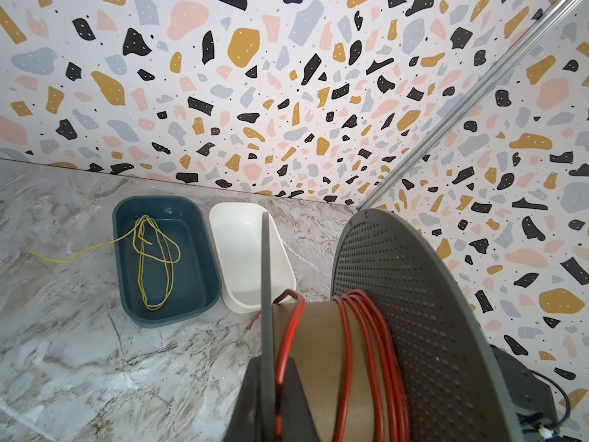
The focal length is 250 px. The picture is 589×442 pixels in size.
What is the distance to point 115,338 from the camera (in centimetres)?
37.7

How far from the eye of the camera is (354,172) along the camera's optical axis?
33.73 inches

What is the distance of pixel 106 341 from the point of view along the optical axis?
1.212ft

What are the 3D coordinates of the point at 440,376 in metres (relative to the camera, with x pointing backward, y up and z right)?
(-0.089, -0.051, 0.051)

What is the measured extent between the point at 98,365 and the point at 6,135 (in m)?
0.435

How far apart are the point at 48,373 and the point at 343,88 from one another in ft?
2.397

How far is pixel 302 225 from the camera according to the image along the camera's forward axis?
30.18 inches

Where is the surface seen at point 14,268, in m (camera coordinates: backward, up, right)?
(-0.360, -0.071, -0.452)

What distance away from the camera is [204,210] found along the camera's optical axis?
607mm

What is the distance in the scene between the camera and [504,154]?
695 mm

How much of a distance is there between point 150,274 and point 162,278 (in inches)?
0.89

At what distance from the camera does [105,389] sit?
13.29 inches

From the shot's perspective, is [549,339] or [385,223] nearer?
[385,223]

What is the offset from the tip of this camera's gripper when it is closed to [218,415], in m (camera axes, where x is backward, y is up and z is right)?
(-0.300, -0.248, -0.120)

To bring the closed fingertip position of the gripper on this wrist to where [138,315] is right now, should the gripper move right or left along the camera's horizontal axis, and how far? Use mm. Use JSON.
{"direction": "left", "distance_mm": 264}

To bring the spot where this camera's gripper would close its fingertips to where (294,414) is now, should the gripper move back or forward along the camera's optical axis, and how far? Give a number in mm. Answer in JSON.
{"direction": "back", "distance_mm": 26}

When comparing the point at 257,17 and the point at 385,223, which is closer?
the point at 385,223

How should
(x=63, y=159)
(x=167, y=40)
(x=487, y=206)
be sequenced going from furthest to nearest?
(x=487, y=206), (x=63, y=159), (x=167, y=40)

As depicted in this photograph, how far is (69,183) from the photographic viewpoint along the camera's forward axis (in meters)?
0.480

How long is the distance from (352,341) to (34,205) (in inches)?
23.53

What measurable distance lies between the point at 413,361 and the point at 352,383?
2.9cm

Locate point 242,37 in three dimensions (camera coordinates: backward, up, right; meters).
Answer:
(-0.452, 0.305, -0.095)

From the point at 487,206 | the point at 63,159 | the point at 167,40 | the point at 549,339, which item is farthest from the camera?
the point at 487,206

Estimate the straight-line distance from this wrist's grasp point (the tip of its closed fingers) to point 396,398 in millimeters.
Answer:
59

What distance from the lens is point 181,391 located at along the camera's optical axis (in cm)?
38.4

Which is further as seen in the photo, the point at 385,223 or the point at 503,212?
the point at 503,212

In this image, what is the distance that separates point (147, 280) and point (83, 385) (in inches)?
6.73
